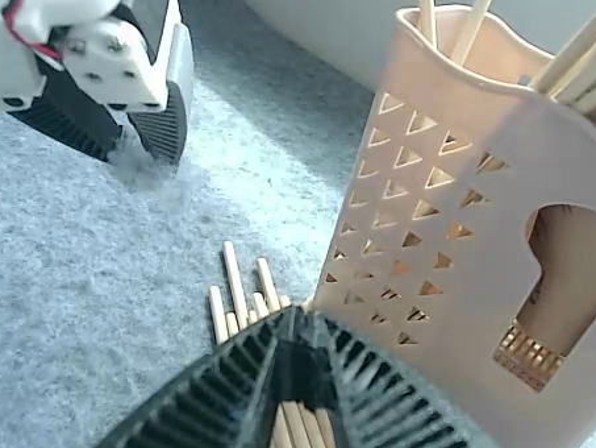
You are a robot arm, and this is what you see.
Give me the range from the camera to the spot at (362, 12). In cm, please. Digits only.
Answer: 58.5
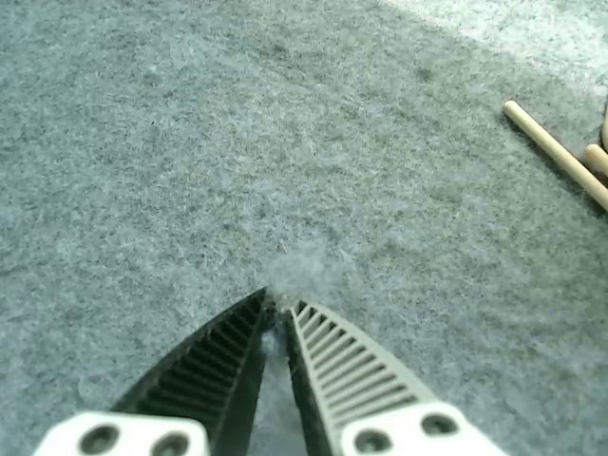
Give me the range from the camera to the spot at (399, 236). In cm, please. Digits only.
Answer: 17.0
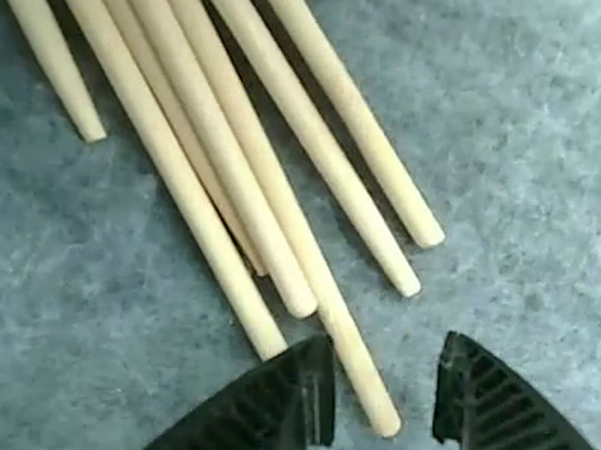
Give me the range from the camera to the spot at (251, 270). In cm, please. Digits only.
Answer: 13.5
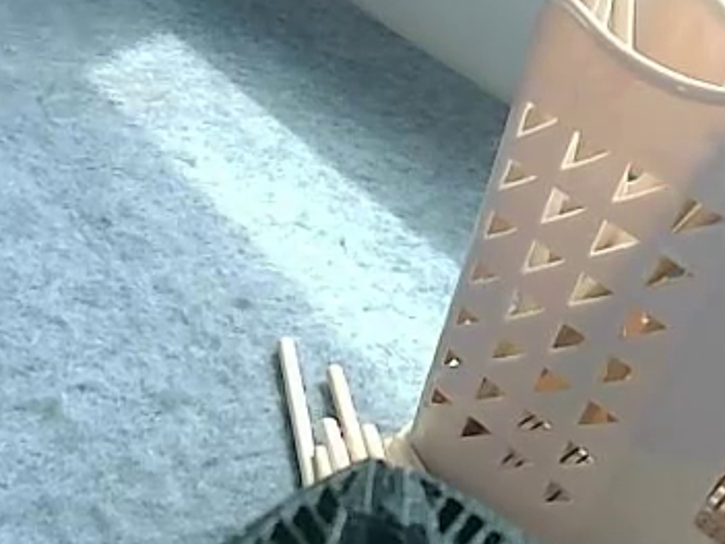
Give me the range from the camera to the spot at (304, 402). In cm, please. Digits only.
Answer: 30.8
